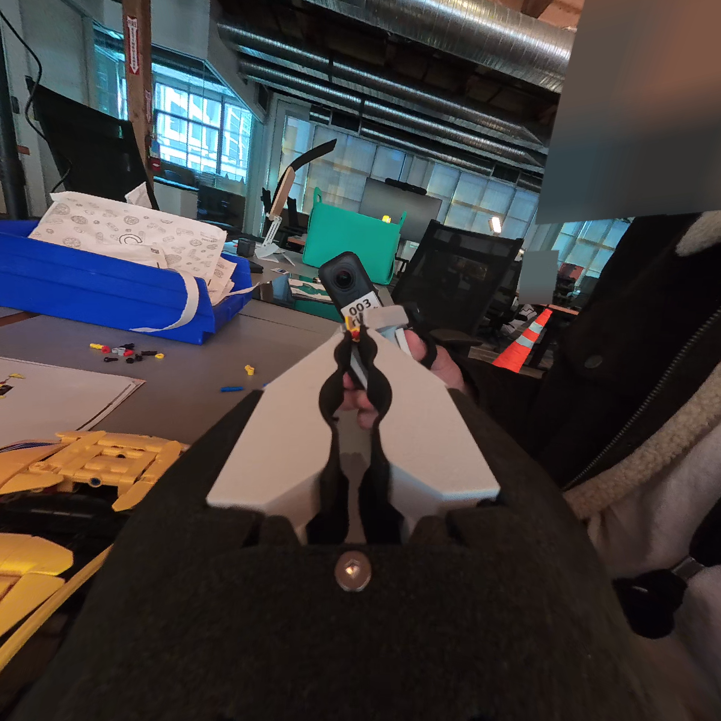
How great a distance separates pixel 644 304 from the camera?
10.17 inches

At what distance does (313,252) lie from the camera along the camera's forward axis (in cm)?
132.8

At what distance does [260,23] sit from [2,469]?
21.222ft

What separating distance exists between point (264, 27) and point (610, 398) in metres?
6.21

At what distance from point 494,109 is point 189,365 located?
5656 millimetres

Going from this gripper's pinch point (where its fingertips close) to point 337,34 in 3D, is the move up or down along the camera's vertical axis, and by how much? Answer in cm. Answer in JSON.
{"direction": "up", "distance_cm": 426.7}

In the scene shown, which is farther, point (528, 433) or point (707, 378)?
point (528, 433)

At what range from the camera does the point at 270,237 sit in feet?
4.88

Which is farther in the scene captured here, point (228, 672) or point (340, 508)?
point (340, 508)

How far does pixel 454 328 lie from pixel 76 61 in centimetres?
603.5

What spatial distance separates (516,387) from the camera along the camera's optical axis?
369mm

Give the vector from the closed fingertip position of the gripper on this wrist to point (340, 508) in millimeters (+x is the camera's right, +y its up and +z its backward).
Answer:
(-17, -138, -100)

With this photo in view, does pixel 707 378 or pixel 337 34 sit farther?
pixel 337 34

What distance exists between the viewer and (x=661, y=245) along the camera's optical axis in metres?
0.27

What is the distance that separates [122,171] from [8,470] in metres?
1.47

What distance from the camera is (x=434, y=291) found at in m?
1.25

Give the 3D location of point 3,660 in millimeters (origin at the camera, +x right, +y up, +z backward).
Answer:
(-110, -92, -93)

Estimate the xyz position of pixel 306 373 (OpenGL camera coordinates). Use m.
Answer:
(-0.018, -0.005, -0.102)

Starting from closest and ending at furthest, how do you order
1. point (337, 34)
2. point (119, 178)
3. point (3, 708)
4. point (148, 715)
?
point (148, 715)
point (3, 708)
point (119, 178)
point (337, 34)

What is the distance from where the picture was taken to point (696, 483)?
0.21 m

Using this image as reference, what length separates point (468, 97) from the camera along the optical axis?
429.1 centimetres

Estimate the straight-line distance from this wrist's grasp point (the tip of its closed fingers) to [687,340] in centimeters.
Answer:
25.1

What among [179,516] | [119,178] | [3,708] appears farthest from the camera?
[119,178]

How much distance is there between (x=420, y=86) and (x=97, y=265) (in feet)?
17.98

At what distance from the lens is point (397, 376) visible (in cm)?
10.2

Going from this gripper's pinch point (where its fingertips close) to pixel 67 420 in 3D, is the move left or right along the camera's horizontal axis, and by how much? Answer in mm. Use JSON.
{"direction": "left", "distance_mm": 253}

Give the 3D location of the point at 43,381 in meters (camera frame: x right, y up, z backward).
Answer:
(-0.310, -0.021, -0.296)
